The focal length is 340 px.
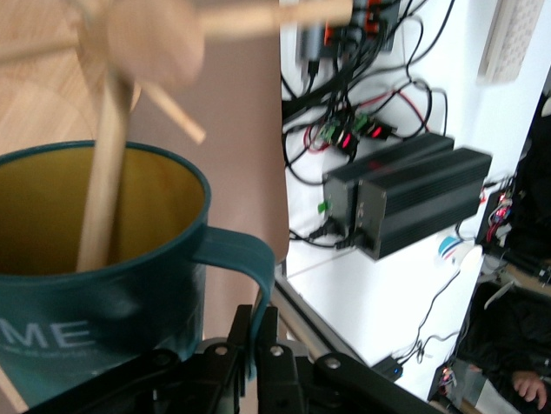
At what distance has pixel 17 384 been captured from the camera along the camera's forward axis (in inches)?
4.54

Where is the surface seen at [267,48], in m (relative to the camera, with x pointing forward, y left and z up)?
(0.403, 0.010, 0.189)

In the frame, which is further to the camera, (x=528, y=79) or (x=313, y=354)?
(x=528, y=79)

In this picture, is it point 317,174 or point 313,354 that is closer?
point 313,354

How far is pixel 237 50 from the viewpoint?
1.266ft

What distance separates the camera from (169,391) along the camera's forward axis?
0.344 ft

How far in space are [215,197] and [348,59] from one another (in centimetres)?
24.5

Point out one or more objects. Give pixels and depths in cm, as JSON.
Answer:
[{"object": "cup", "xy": [110, 307], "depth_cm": 9.6}]

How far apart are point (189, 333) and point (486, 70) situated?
72.6cm

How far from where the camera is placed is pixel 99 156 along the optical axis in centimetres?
11.7

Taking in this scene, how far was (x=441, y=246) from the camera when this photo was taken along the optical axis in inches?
31.66

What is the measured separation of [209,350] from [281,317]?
0.398m

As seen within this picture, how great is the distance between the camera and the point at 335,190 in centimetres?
52.5

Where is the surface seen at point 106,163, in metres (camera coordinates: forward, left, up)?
(0.118, 0.059, 0.015)

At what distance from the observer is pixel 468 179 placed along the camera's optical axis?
1.750 ft

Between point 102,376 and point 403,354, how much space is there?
1.068 meters

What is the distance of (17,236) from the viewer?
0.140 metres

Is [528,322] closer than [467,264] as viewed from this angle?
No
